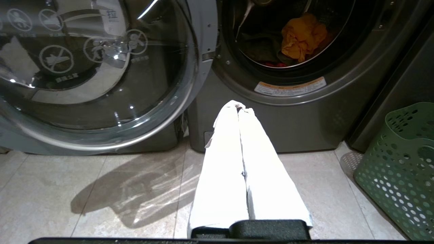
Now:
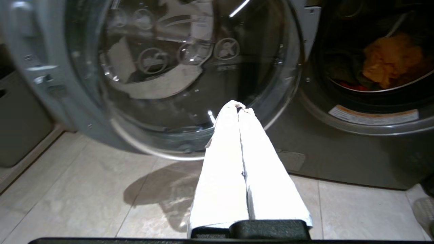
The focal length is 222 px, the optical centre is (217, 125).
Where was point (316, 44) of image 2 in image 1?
[226, 28]
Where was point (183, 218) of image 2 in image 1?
[136, 215]
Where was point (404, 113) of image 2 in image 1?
[315, 81]
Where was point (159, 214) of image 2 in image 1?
[111, 216]
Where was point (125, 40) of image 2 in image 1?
[17, 40]
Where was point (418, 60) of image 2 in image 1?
[325, 35]
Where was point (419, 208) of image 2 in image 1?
[345, 162]
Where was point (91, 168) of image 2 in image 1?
[30, 186]
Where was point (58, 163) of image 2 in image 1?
out of view
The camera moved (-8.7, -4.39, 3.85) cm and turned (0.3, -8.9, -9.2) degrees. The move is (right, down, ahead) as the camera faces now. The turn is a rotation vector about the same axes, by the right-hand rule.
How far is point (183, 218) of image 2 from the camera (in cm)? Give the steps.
Same point in image 1: (136, 215)
Lens distortion: small
With the camera's turn undone = (136, 215) rotated by (-0.3, 8.9, 9.2) degrees = (160, 201)
Shift in x = 160 - 183 = -23 px
Pixels from centre = 160 - 217 = -57 px
Depth = (focal length * move right - pixels from centre * move ahead) / shift = (222 * (-8.7) - (-57) * 3.85) / (-23) = (-1931.4 - (-219.45)) / (-23) = -1711.95 / (-23) = 74.4 cm
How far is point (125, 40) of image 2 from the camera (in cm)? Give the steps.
Same point in image 1: (17, 40)
Lens distortion: small
With the camera's turn undone = (17, 40) rotated by (-0.3, 8.9, 9.2) degrees = (86, 26)
Shift in x = 86 - 125 = -39 px
Pixels from centre = 86 - 217 = -131 px
Depth = (focal length * move right - pixels from centre * move ahead) / shift = (222 * (-8.7) - (-131) * 3.85) / (-39) = (-1931.4 - (-504.35)) / (-39) = -1427.05 / (-39) = 36.6 cm
